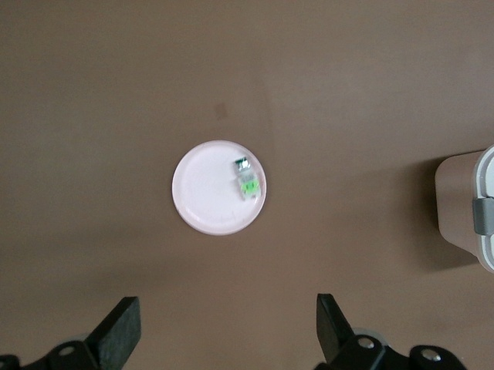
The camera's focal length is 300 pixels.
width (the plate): 186 millimeters
